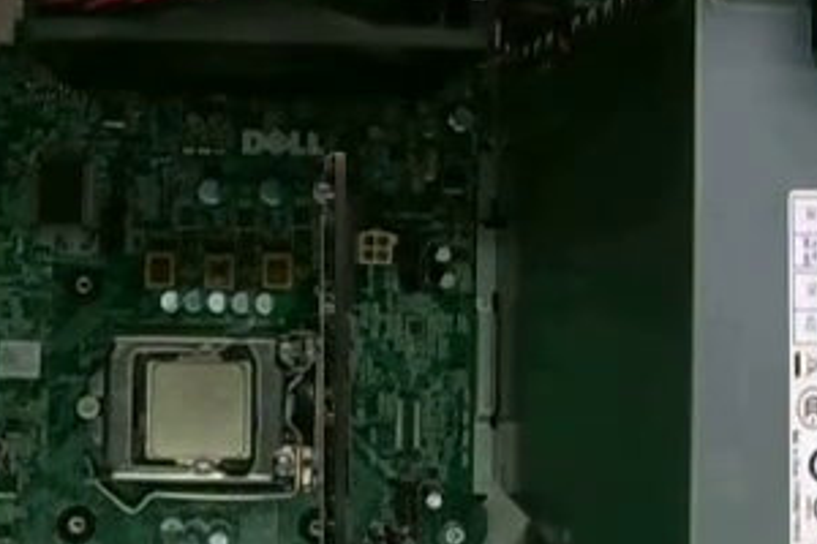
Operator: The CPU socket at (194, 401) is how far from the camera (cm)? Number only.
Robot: 33.5
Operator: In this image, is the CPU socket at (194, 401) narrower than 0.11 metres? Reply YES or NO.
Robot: YES
